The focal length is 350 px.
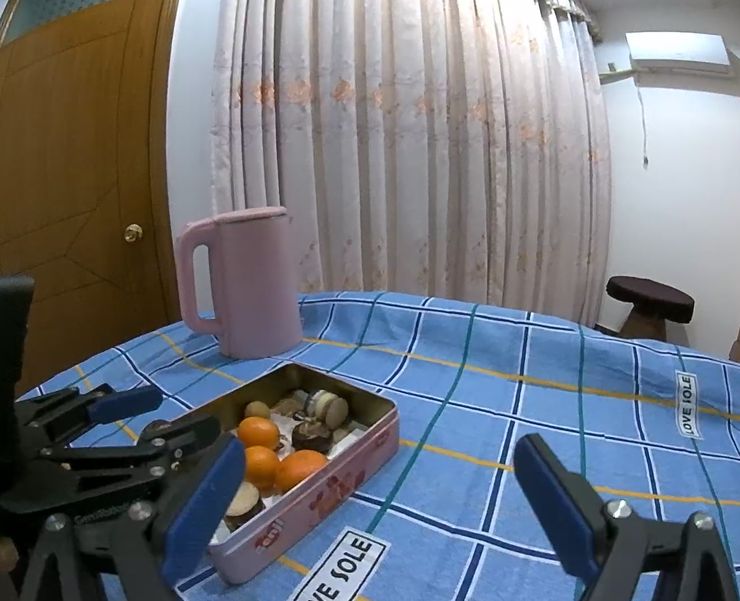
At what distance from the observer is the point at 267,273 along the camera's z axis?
18.83 inches

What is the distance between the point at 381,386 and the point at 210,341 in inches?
12.53

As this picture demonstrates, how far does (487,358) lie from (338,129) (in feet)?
3.24

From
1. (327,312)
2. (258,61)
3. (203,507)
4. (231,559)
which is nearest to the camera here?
(203,507)

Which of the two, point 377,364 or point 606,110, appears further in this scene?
point 606,110

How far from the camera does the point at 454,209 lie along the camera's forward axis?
1448mm

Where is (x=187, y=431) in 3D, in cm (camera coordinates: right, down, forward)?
(-9.9, 6.8, 15.7)

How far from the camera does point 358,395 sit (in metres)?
0.32

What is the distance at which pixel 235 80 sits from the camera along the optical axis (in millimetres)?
876

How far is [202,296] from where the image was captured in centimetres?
112.4

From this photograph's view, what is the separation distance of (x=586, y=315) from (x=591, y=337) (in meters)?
2.23

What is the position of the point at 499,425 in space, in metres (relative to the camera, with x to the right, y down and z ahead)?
(0.133, 0.124, 0.316)

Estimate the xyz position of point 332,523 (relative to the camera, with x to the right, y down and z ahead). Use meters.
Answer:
(-0.029, 0.162, 0.213)

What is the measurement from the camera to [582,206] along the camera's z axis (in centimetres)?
187.2

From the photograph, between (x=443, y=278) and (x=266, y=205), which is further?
(x=443, y=278)

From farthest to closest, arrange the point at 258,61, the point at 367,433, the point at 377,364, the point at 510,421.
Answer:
the point at 258,61
the point at 377,364
the point at 510,421
the point at 367,433

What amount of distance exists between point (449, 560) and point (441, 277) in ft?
4.47

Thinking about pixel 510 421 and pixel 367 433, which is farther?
pixel 510 421

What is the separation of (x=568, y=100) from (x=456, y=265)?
1.40 metres

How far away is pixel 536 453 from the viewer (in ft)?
0.30

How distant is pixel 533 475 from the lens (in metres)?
0.09

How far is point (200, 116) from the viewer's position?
892 mm
